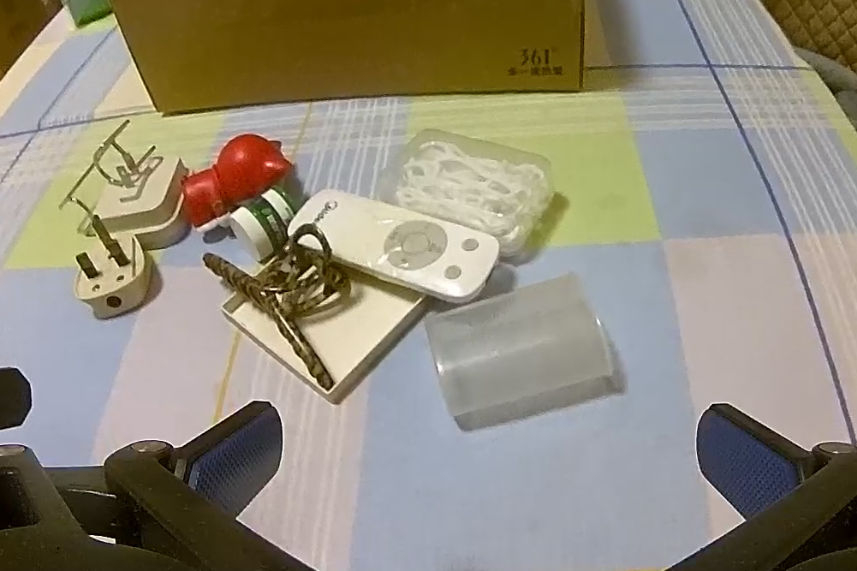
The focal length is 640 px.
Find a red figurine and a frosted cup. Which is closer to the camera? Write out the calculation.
Red figurine: at (235, 177), depth ≈ 35.0 cm
Frosted cup: at (521, 361), depth ≈ 27.5 cm
Comparison: 27.5 < 35.0
Closer to the camera: frosted cup
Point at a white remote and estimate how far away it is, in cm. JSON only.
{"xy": [406, 254], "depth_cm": 31.1}
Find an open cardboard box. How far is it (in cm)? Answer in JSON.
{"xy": [363, 6], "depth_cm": 38.6}
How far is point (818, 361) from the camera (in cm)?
27.9
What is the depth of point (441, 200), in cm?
34.1
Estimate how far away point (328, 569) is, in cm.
23.4
